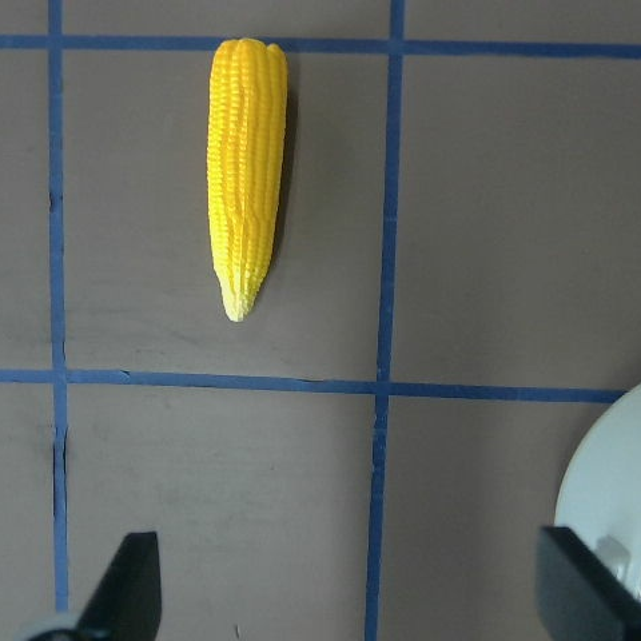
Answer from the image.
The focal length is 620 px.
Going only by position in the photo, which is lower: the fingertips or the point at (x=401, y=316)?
In the photo, the fingertips appear lower than the point at (x=401, y=316).
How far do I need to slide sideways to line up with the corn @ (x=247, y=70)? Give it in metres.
Looks like 0.043 metres to the left.
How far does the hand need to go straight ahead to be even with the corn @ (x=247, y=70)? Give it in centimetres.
About 25.7 centimetres along the axis.
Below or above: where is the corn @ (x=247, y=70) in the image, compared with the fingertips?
The corn @ (x=247, y=70) appears above the fingertips in the image.
